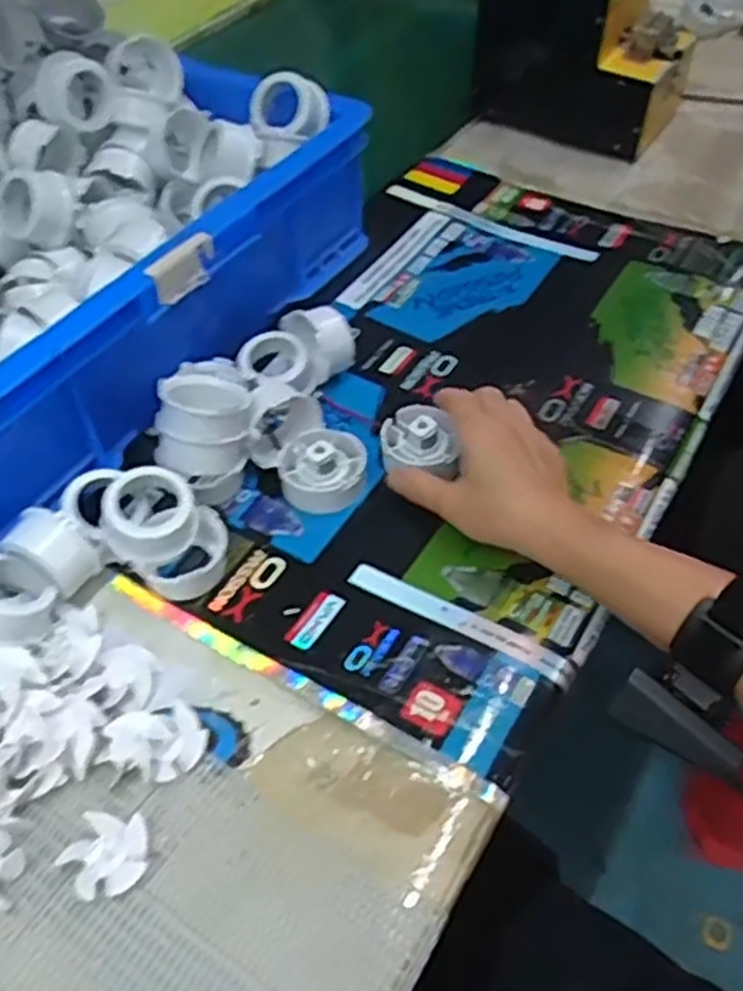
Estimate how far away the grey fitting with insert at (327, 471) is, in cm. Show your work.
Endpoints: (277, 471), (366, 471)
Actual size ≈ 5.7 cm
Size in pixels = 366 - 277 = 89 px
Focal length ≈ 840 px
Distance from the camera = focal length · actual size / size in pixels = 840 · 5.7 / 89 = 53.8 cm
